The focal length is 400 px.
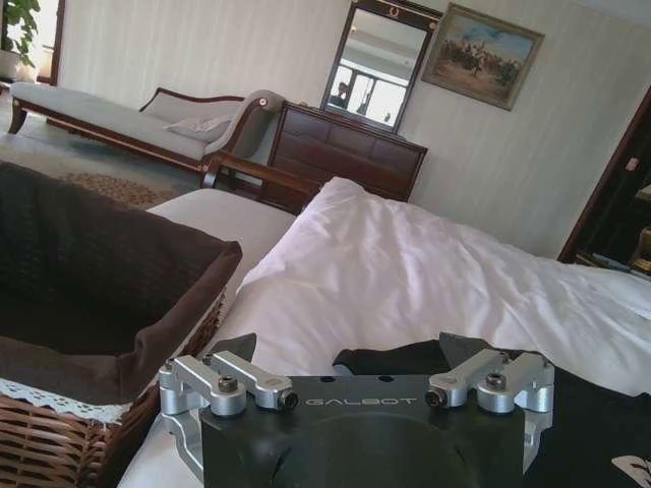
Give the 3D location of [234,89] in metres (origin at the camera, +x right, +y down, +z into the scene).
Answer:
(-0.804, -1.384, 3.480)

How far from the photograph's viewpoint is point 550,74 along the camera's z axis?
3.267 meters

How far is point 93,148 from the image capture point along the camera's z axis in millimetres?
3338

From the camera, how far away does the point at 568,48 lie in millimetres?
3202

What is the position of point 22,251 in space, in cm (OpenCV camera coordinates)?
(-45.0, 0.3, 59.1)

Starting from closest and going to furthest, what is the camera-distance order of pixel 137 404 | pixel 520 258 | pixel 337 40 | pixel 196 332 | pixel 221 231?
pixel 137 404 < pixel 196 332 < pixel 221 231 < pixel 520 258 < pixel 337 40

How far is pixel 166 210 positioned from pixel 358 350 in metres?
1.000

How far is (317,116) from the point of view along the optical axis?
3.045m

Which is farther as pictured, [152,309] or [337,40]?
[337,40]

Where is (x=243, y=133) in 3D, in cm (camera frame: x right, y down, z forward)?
(-61.1, -84.7, 294.3)

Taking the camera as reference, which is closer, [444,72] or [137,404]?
[137,404]

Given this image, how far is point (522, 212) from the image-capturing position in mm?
3600

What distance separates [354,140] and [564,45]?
1.875 m

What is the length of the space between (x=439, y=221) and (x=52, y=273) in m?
1.274

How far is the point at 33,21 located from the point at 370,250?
16.726 ft

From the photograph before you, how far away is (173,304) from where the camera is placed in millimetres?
584

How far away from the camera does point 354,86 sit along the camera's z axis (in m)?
3.384

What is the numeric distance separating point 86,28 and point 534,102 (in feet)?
12.525

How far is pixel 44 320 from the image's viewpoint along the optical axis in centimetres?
57.4

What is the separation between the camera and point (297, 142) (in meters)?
3.111

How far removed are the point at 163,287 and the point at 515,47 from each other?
3588 millimetres

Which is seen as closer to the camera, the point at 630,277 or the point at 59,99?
the point at 630,277

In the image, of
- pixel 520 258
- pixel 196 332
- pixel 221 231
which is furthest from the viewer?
pixel 520 258
